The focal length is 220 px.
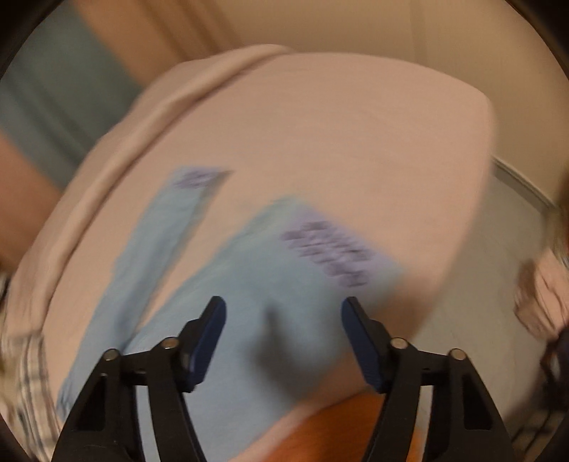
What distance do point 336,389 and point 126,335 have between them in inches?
10.35

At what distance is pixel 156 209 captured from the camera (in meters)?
0.292

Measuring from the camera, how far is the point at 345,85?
24.1cm

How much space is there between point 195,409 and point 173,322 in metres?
0.088

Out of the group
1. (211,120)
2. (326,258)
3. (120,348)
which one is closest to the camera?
(326,258)

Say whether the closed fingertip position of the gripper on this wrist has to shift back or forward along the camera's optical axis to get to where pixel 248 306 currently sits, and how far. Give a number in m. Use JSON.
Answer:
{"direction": "forward", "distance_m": 0.036}

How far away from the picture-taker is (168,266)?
0.223 metres

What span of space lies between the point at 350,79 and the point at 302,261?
277mm

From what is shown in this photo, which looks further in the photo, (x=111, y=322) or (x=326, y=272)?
(x=111, y=322)

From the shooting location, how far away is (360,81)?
23.5cm

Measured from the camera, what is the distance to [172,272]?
215mm

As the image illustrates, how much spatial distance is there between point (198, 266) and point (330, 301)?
13.1 cm

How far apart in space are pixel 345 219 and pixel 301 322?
0.084 meters

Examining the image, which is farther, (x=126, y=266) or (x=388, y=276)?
(x=126, y=266)

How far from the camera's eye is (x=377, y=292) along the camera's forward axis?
135mm

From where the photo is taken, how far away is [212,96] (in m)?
0.430

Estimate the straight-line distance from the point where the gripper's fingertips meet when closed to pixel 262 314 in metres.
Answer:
0.037

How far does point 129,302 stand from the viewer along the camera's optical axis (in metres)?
0.235

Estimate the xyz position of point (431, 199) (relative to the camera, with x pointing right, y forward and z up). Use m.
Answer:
(0.115, 0.143, 0.035)

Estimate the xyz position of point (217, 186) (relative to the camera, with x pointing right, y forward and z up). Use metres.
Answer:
(-0.079, 0.244, 0.067)

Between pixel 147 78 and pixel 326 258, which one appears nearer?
pixel 326 258

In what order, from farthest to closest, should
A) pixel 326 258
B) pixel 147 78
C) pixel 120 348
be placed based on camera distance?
pixel 147 78
pixel 120 348
pixel 326 258

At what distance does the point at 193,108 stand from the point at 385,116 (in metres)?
0.472

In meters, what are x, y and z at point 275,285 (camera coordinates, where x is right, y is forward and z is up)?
(-0.007, 0.163, -0.031)

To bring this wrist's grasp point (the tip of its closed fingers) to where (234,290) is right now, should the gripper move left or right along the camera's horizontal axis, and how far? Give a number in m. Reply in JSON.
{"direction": "left", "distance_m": 0.043}

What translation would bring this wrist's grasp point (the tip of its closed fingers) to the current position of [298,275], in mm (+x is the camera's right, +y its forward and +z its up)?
(8, 30, 13)

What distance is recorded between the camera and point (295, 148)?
0.218 meters
